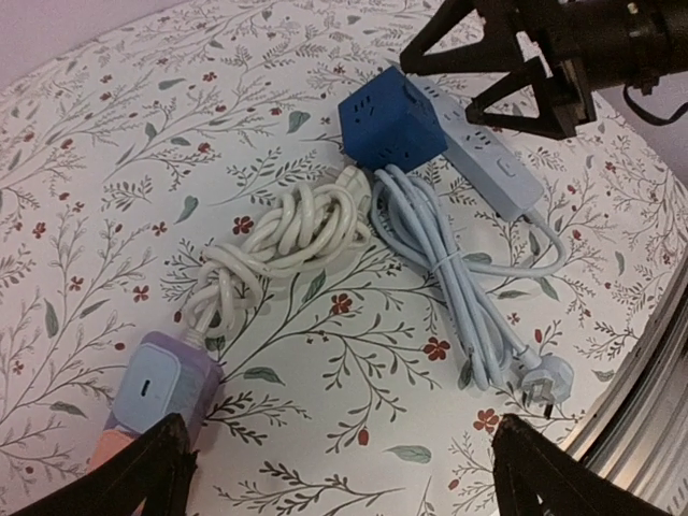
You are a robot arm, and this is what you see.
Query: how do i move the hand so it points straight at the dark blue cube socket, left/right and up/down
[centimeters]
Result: right: 3.2, up: 6.8
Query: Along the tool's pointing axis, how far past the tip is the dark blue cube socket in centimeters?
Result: 19.4
